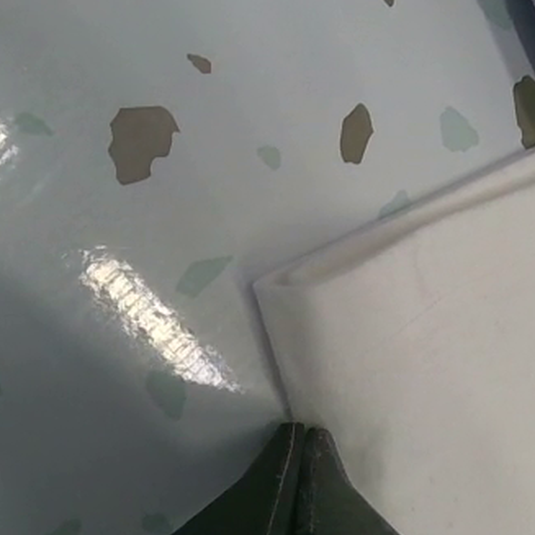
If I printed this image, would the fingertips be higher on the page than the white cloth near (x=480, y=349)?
no
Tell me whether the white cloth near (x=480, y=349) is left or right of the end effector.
right
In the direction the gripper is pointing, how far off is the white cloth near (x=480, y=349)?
about 0.033 m
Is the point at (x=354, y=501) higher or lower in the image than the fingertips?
lower
